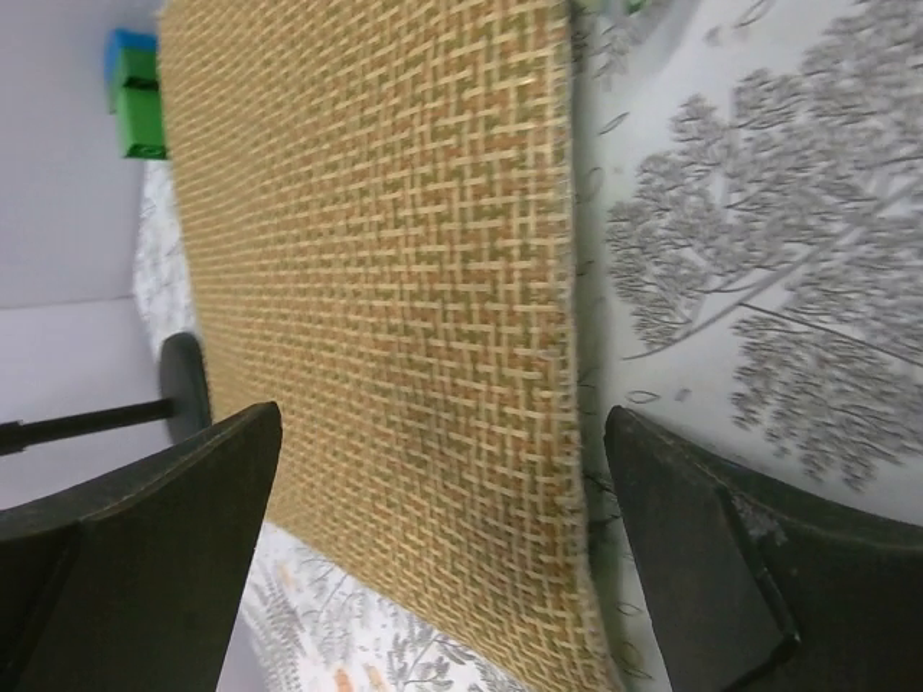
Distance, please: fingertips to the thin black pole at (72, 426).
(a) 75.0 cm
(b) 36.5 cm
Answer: b
